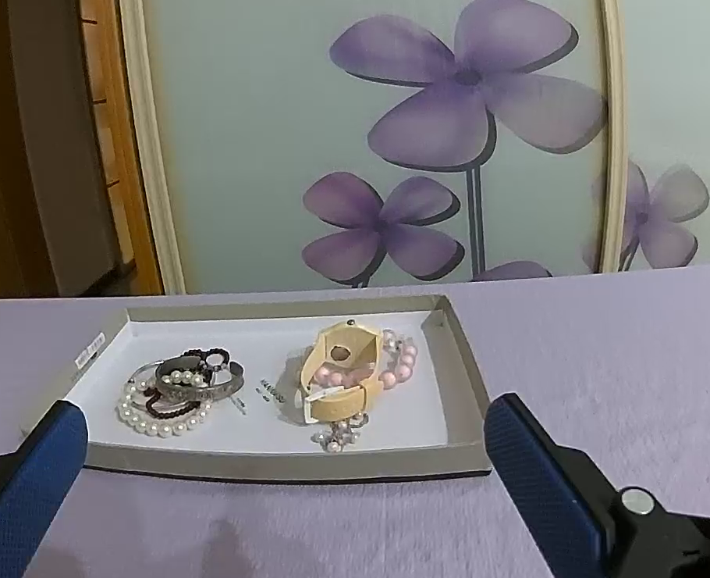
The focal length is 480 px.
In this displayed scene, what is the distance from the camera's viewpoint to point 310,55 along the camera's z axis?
700 millimetres

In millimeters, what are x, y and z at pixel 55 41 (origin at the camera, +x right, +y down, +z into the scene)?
(-1447, -1232, 1810)

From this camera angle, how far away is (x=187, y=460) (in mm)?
247

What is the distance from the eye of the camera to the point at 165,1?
65.3 centimetres

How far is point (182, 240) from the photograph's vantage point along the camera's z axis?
0.829 m

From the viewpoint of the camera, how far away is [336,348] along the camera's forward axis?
1.144 feet

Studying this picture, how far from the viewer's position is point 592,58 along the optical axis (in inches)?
27.12

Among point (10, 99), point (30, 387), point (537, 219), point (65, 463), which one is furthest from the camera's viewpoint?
point (10, 99)

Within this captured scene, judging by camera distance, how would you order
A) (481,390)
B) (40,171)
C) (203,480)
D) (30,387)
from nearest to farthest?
(203,480) → (481,390) → (30,387) → (40,171)

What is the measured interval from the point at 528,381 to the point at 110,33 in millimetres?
792

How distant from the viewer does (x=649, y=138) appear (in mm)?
764

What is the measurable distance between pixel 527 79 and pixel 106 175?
2.459 m

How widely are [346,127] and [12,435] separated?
646 millimetres

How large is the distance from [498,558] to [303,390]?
0.545ft

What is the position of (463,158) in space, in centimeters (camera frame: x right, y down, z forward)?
(18.5, -21.2, 76.9)

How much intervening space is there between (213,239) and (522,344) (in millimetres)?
610

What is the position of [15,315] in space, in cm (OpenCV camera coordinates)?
(-40.0, 3.7, 47.0)

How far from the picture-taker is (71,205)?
2.067 metres

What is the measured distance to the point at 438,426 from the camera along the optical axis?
11.73 inches

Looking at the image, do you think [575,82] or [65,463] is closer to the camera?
[65,463]

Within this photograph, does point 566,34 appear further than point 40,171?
No

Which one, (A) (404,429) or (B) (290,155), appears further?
(B) (290,155)

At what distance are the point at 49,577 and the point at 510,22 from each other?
0.868 meters
